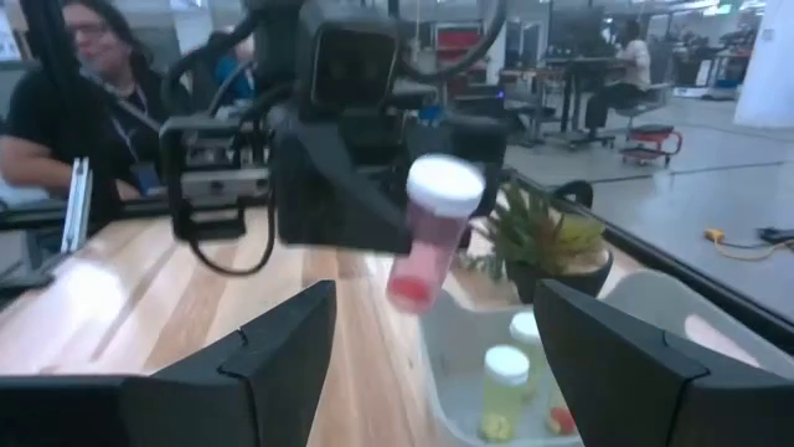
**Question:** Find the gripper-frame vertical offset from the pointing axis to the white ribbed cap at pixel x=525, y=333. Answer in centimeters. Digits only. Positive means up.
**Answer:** -11.2

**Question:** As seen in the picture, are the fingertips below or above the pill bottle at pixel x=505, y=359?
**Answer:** Above.

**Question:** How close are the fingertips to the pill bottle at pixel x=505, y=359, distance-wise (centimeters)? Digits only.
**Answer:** 16.7

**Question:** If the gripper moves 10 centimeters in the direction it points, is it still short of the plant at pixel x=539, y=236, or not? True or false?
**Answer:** True.

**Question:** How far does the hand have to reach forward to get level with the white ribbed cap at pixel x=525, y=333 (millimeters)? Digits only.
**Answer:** 140

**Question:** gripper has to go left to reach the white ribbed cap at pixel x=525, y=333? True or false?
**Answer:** False.

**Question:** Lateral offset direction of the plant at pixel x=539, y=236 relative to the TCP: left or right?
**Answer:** right

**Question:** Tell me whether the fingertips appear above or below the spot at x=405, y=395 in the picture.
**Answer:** Above.

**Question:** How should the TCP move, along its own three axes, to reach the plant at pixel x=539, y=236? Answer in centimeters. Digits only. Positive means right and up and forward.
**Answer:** [11.6, -8.2, 24.5]

